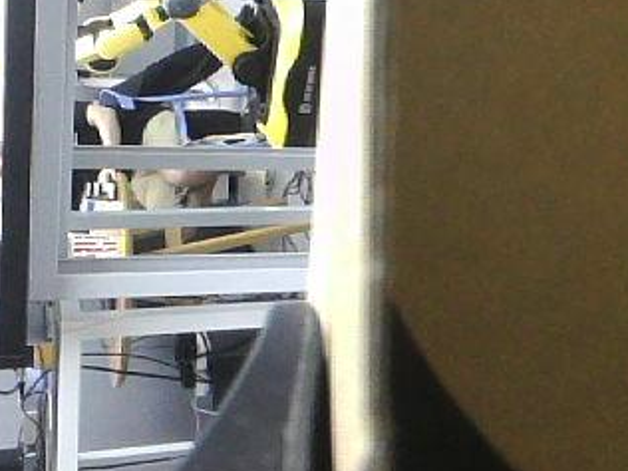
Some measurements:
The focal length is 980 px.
Out of the surface at (26, 199) and the surface at (324, 386), which one is the farther away?

the surface at (26, 199)

Range to the surface at (275, 163)?

8.1 ft

Say how far the surface at (275, 163) is from the surface at (324, 386).

7.8 ft

Where along the depth axis is the surface at (8, 287), counting from the camera?

5.3 ft

the surface at (197, 183) vs the surface at (96, 285), which is further away

the surface at (197, 183)

I need the actual distance from the surface at (96, 285) to the surface at (163, 78), not the on-screen one.

6.7 ft

How far is the surface at (26, 199) from the surface at (197, 183)?

7.0 ft

What's the depth to the surface at (163, 78)?

11.9 ft

